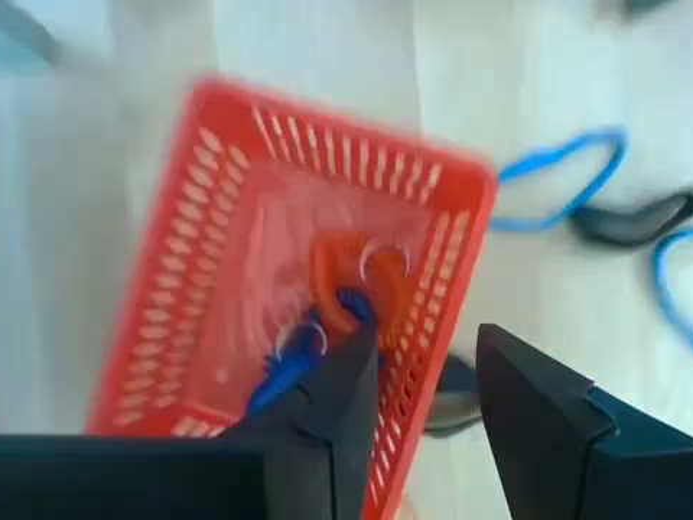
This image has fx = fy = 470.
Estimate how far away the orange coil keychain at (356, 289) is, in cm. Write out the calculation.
Physical size ~ 4.3 cm
Edge pixels: (312, 289), (407, 289)
Apparent size = 407 - 312 = 95 px
Distance = focal length * physical size / apparent size = 470 * 4.3 / 95 = 21.3 cm
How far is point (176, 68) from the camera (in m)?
0.22
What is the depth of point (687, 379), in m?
0.22
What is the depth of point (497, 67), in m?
0.22
